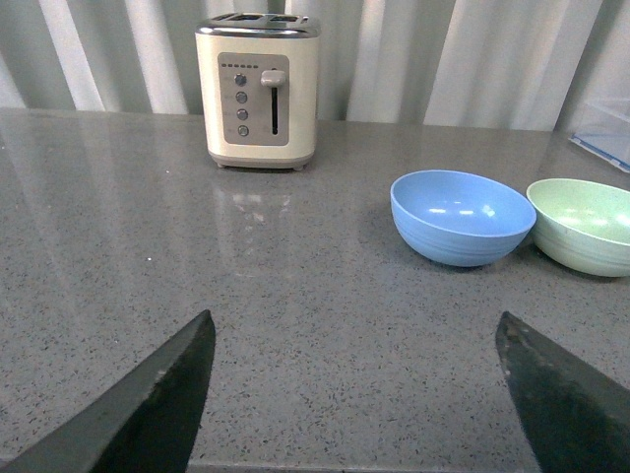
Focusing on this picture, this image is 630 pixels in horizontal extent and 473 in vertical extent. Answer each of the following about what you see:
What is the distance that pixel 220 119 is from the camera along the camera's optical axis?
49.9 centimetres

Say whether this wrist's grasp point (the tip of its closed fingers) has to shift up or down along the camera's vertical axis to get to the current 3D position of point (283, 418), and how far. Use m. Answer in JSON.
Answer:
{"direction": "down", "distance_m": 0.086}

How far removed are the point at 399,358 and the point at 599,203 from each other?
0.313 meters

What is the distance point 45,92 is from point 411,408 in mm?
891

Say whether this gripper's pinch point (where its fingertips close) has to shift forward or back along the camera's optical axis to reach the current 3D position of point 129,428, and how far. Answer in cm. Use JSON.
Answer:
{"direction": "back", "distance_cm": 3.9}

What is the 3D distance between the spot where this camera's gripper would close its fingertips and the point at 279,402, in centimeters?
17.1

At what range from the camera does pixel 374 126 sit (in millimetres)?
761

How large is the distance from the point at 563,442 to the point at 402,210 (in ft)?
0.938

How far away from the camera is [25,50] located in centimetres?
73.1

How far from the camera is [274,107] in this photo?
489mm

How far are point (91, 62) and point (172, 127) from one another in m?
0.198

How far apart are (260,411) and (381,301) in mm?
139

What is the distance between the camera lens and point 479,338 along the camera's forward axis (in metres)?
0.302

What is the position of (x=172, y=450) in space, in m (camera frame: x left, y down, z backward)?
(0.028, 0.042, -0.078)

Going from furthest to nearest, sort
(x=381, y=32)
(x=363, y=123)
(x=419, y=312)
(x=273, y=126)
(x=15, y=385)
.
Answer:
(x=363, y=123)
(x=381, y=32)
(x=273, y=126)
(x=419, y=312)
(x=15, y=385)

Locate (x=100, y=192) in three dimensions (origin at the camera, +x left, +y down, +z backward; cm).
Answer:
(26.6, -6.2, -48.6)

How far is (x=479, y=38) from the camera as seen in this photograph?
0.704 metres

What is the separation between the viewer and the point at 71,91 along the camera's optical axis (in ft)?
2.498

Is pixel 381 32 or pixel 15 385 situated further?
pixel 381 32

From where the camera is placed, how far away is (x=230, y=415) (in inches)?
9.48

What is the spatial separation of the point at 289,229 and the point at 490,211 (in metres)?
0.214

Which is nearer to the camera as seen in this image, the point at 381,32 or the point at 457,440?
the point at 457,440

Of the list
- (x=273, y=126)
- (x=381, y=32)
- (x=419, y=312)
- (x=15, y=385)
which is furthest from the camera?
(x=381, y=32)

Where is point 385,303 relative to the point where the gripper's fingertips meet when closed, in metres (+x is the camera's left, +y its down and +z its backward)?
(-0.051, 0.030, -0.230)

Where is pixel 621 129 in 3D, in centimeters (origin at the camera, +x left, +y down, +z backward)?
(-51.3, -18.8, -65.0)

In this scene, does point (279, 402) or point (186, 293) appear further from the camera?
point (186, 293)

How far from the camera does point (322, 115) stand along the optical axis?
31.02 inches
